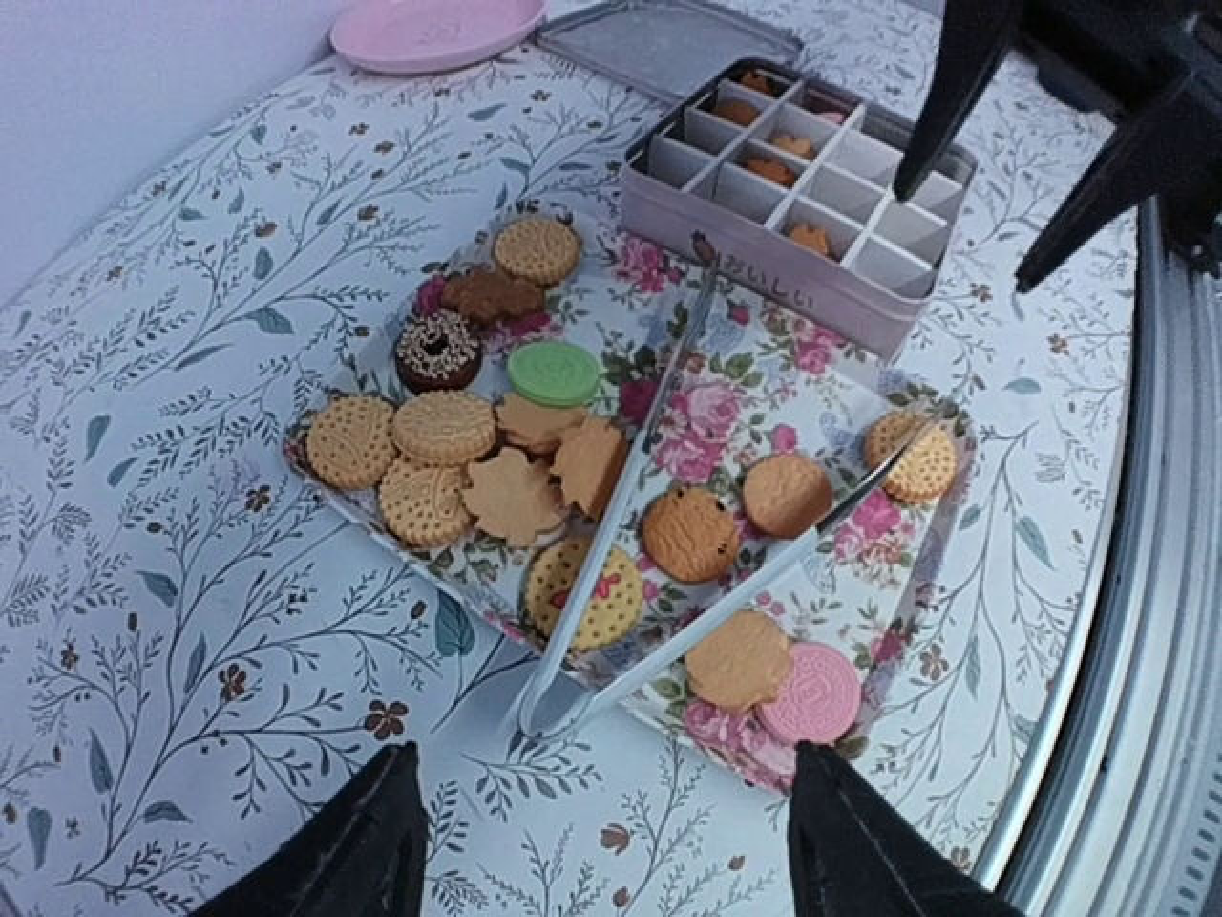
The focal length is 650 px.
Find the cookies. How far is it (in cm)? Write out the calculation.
Position in the image: (516, 459)
Opposite edges: (493, 459), (534, 541)
Size in the image = √((534 - 493)² + (541 - 459)²) = 92 px
Real size ≈ 3.9 cm
Depth = focal length · real size / size in the image = 650 · 3.9 / 92 = 27.6 cm
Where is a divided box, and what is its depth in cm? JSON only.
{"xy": [869, 258], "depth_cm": 31.6}
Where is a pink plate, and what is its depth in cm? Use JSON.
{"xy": [436, 29], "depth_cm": 50.3}
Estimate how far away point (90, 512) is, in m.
0.279
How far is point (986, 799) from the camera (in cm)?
22.6
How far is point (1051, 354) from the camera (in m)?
0.345
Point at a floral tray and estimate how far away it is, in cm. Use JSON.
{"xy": [841, 545], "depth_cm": 28.1}
